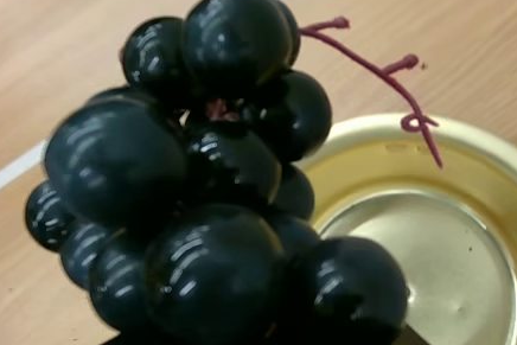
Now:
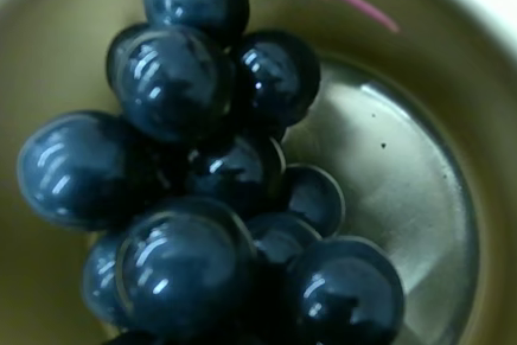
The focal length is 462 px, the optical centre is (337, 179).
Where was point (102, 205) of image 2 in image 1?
on the gripper
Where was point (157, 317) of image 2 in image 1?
on the gripper
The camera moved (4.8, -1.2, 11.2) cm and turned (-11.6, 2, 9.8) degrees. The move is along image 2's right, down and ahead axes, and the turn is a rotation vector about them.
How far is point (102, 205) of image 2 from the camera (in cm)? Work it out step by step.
Same point in image 1: it moves with the camera, so can't triangulate
Depth by eye: about 8.3 cm
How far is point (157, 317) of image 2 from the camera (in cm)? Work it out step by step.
Same point in image 1: it moves with the camera, so can't triangulate
Depth by eye: about 7.3 cm
